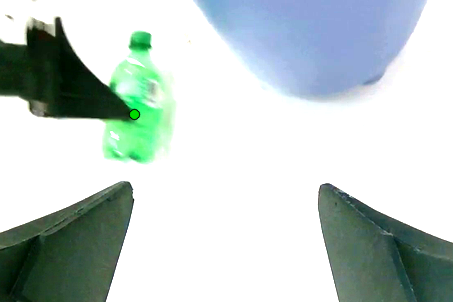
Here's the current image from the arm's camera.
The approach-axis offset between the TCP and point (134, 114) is 17 cm.
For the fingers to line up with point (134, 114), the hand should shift 11 cm to the left.
